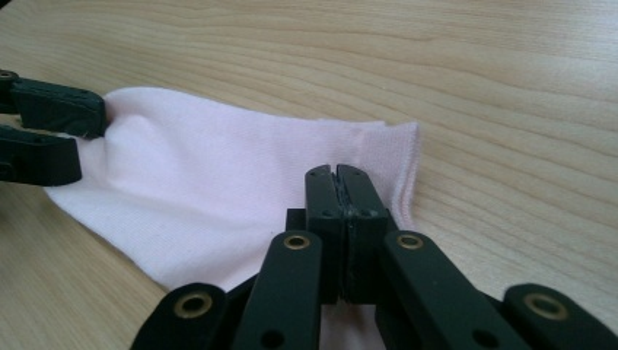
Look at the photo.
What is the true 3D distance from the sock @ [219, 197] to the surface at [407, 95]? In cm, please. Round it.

9

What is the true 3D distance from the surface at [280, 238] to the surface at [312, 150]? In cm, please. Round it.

4

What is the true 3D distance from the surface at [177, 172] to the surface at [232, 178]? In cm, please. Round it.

3

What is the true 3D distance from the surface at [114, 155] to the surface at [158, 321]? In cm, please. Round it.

13

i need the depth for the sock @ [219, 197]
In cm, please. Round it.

12

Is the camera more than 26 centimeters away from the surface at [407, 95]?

No

